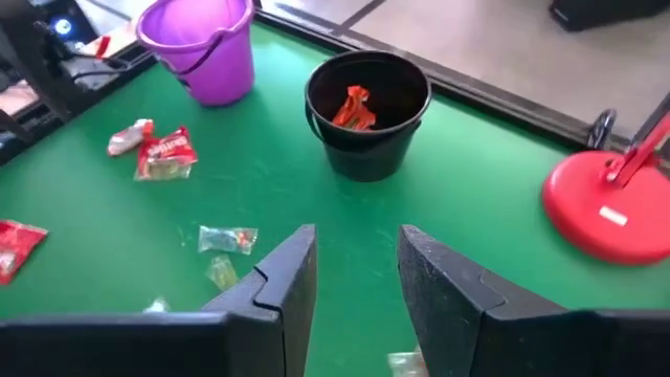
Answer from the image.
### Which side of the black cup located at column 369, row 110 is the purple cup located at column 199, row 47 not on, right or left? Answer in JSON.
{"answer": "right"}

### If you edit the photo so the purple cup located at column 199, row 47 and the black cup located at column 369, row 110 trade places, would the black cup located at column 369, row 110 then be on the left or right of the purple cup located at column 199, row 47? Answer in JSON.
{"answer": "left"}

